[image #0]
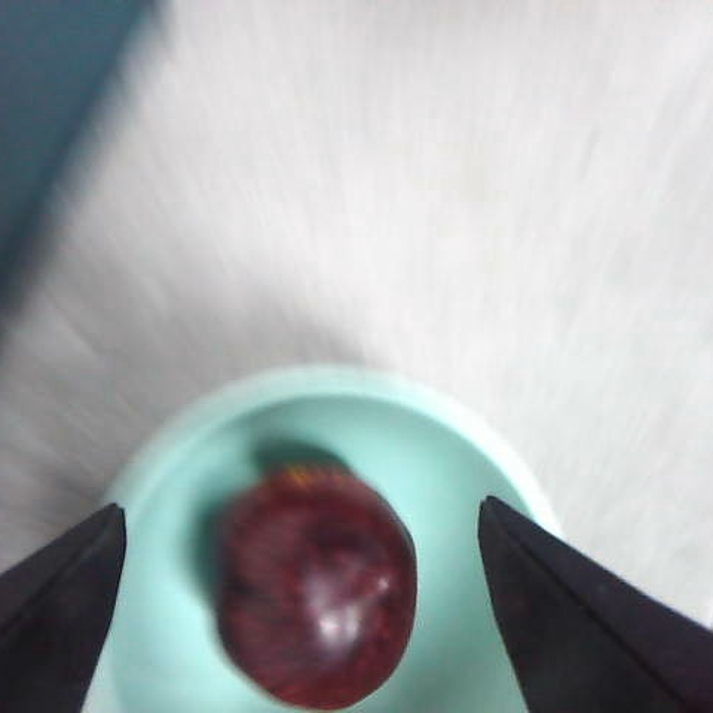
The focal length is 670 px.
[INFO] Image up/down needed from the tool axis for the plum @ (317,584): down
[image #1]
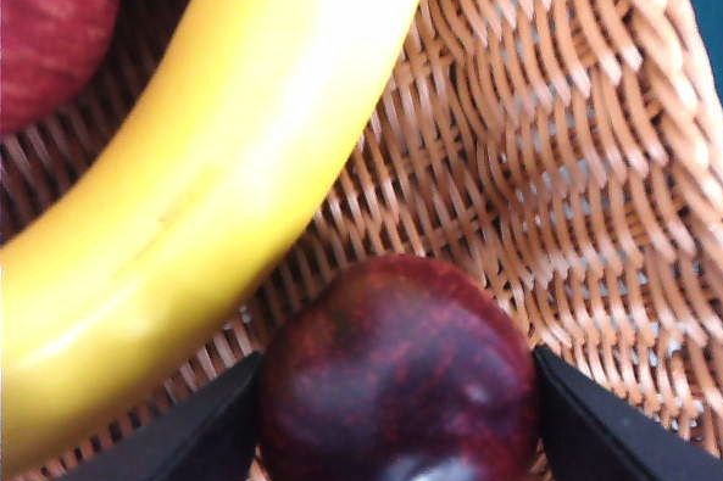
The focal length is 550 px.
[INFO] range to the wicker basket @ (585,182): 12.9 centimeters
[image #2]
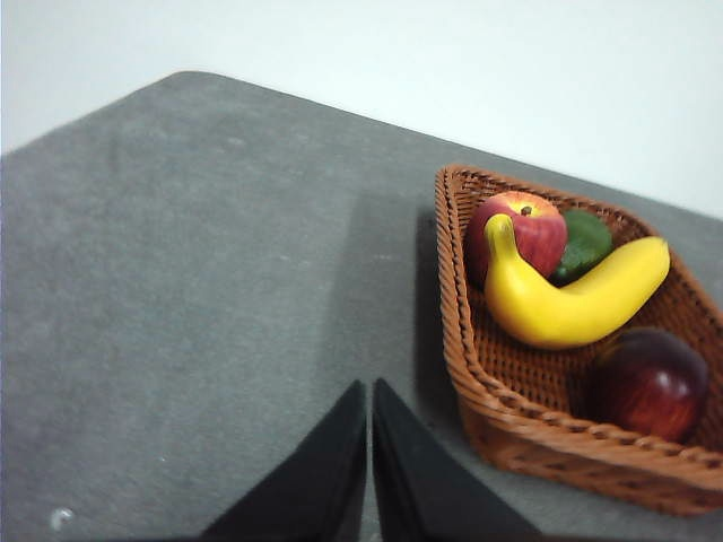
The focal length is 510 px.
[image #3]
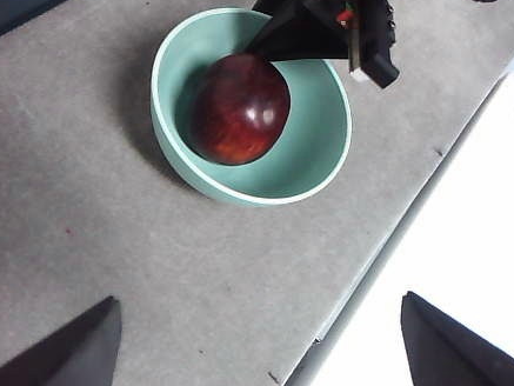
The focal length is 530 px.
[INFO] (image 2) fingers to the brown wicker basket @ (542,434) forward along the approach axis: 6.8 centimeters
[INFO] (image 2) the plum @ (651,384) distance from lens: 25.6 centimeters
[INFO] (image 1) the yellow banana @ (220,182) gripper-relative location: 3.4 centimeters to the left, 4.3 centimeters up, 0.6 centimeters back
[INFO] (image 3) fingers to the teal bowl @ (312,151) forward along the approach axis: 20.7 centimeters
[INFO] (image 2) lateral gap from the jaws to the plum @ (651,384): 13.8 centimeters to the right
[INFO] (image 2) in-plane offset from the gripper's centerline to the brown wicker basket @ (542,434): 6.9 centimeters to the right, 6.5 centimeters down
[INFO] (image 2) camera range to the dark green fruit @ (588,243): 38.6 centimeters
